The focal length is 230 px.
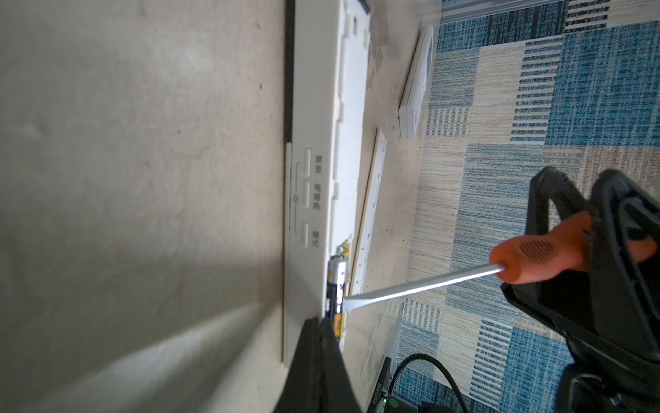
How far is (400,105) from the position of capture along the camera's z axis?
277 millimetres

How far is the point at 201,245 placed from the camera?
0.218 feet

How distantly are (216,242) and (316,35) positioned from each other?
7.1 cm

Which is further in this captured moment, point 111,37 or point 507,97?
point 507,97

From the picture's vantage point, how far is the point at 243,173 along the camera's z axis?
0.250ft

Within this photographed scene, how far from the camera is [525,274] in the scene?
11.6 cm

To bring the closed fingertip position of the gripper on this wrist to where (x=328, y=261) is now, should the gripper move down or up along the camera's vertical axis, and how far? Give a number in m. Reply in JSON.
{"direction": "up", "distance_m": 0.028}

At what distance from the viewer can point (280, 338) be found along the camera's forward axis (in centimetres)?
10.9

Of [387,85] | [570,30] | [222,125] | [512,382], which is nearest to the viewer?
[222,125]

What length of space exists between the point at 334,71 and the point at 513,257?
0.125m

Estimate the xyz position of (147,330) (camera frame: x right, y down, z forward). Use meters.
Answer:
(-0.041, 0.030, 0.056)

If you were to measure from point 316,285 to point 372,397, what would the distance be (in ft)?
1.327

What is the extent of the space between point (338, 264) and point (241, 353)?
4.8 cm

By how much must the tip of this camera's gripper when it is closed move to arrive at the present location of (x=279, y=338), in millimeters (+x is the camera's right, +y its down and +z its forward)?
(-17, 10, 15)

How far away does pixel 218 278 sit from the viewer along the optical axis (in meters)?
0.073

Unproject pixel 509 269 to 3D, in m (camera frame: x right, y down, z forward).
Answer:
(0.101, 0.034, 0.121)

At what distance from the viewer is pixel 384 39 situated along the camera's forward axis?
0.194 metres

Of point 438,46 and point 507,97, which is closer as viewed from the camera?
point 507,97

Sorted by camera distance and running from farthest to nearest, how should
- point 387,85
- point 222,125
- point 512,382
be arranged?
point 512,382
point 387,85
point 222,125

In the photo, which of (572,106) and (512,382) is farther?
(512,382)

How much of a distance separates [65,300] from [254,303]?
0.057 metres

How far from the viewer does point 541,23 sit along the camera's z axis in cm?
50.4

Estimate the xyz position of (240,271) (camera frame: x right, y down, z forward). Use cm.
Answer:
(-2.7, 2.3, 8.1)

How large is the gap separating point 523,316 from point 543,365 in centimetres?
10.3

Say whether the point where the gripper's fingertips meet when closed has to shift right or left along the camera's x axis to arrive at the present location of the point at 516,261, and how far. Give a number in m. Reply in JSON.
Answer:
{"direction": "right", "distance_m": 0.103}

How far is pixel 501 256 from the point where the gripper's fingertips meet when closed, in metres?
0.107

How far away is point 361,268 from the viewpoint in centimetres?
20.5
